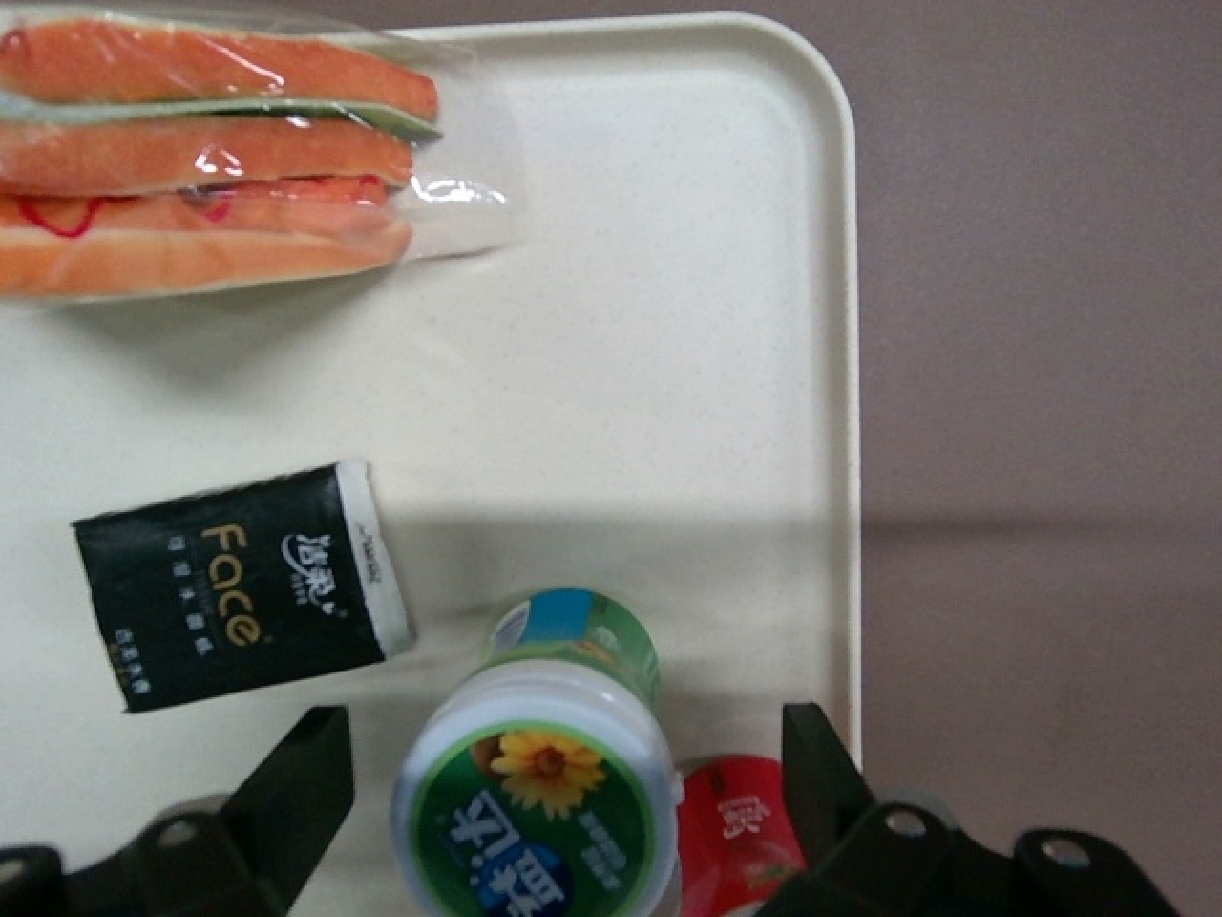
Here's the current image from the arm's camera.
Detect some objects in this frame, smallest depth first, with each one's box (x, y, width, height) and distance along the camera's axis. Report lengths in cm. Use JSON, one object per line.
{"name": "packaged sandwich", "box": [0, 6, 517, 292], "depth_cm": 13.5}
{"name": "red can", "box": [678, 755, 128, 162], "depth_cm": 18.2}
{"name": "white plastic tray", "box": [0, 15, 859, 902], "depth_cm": 21.2}

